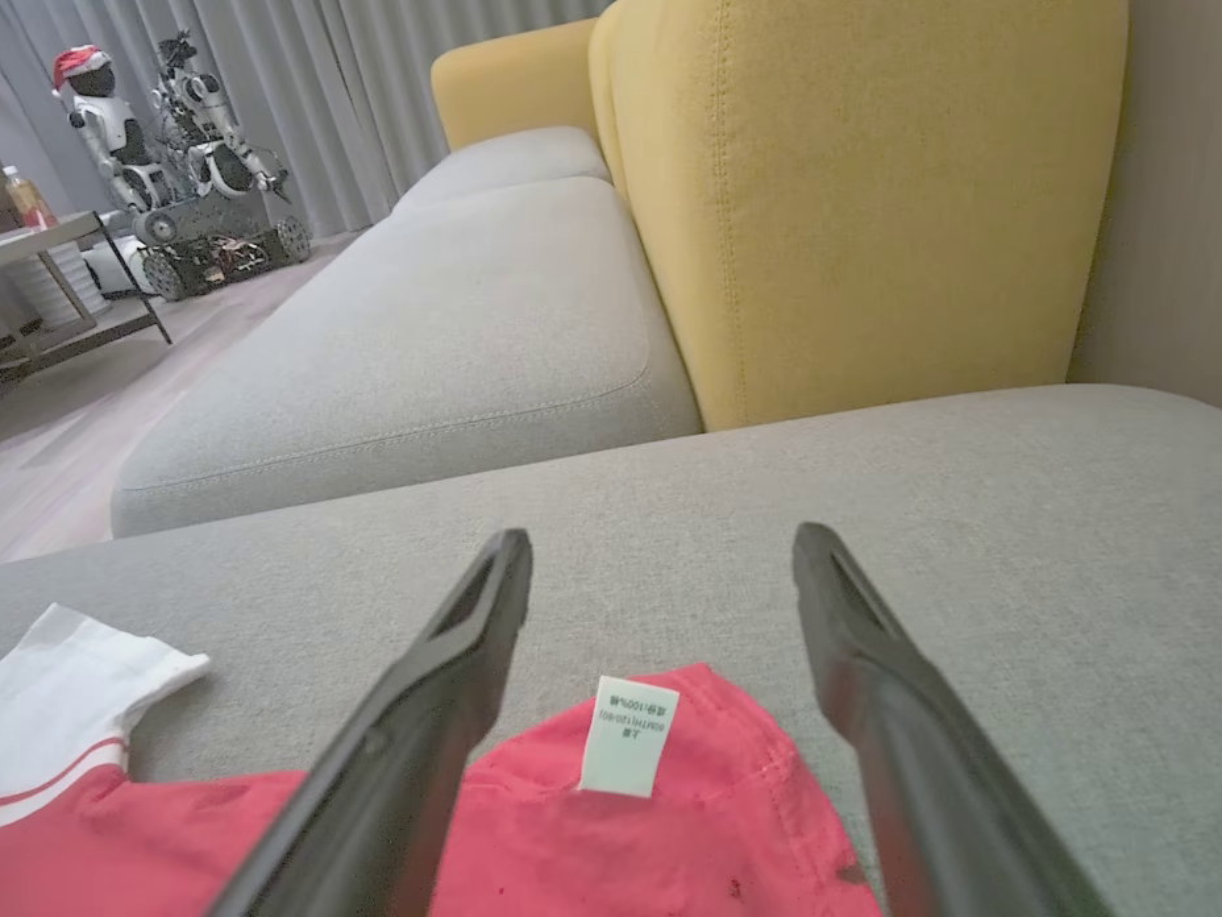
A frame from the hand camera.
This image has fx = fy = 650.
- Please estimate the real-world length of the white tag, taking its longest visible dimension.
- 32 mm
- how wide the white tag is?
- 22 mm
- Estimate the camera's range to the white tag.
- 194 mm
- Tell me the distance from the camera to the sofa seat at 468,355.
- 619 mm
